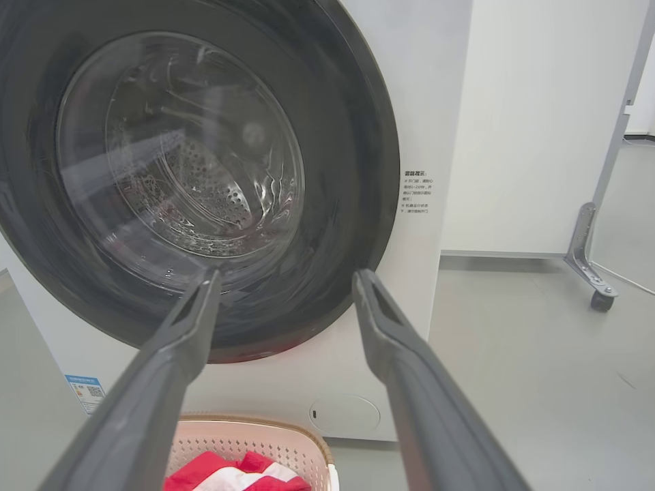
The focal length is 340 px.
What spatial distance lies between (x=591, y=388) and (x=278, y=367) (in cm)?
64.3

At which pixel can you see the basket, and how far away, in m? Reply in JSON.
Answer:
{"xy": [279, 433], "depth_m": 0.444}

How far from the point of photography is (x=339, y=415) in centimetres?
52.0

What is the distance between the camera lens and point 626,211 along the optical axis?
1.533 m

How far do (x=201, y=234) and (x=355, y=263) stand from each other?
215 millimetres

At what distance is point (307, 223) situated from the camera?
1.296ft

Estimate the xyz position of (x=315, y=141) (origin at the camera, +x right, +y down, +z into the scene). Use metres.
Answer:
(-0.013, -0.107, 0.358)

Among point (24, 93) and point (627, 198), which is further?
point (627, 198)

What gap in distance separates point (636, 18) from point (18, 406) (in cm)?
163.0

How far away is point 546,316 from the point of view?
0.902 m

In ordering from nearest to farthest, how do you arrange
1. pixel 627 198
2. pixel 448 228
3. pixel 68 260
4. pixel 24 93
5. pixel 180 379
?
pixel 180 379, pixel 24 93, pixel 68 260, pixel 448 228, pixel 627 198

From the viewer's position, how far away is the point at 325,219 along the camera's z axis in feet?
1.261

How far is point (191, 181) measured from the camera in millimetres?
429

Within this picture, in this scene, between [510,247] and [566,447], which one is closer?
[566,447]

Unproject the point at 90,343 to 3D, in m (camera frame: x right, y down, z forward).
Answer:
(-0.368, 0.151, 0.483)

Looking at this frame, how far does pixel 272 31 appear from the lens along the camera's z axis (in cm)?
31.4

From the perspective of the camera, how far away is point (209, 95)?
373mm

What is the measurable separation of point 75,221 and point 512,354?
87.5 cm
